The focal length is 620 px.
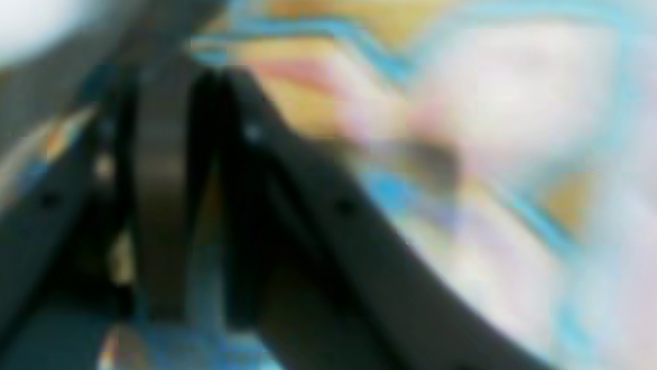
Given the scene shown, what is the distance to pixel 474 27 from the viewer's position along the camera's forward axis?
125 millimetres

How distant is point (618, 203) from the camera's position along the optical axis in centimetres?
13.4

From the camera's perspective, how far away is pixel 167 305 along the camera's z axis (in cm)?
9.9

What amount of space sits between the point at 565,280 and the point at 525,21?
52 millimetres

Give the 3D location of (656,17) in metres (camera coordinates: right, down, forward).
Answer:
(0.058, -0.031, 0.126)

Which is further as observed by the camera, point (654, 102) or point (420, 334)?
point (654, 102)

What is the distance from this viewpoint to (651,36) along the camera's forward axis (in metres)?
0.127

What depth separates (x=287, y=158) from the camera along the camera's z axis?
0.091m

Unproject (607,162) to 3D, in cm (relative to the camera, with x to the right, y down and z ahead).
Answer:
(5.2, -0.5, 13.2)

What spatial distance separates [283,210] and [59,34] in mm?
65

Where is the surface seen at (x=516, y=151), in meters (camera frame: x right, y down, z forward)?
(0.035, -0.007, 0.131)

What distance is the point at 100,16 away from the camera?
0.116m

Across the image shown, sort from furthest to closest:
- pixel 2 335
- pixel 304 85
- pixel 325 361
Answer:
pixel 304 85, pixel 325 361, pixel 2 335

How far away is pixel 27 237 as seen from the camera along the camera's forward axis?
0.072 metres

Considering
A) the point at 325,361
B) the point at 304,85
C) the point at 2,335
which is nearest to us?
the point at 2,335

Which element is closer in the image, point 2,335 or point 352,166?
point 2,335

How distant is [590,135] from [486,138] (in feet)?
0.062

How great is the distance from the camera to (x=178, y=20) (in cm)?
12.1

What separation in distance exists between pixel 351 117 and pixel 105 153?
0.179 feet

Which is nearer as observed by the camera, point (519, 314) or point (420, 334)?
point (420, 334)

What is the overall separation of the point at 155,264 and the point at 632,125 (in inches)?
3.69

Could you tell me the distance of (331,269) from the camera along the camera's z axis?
0.074 meters

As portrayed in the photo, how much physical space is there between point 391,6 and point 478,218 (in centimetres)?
4.6
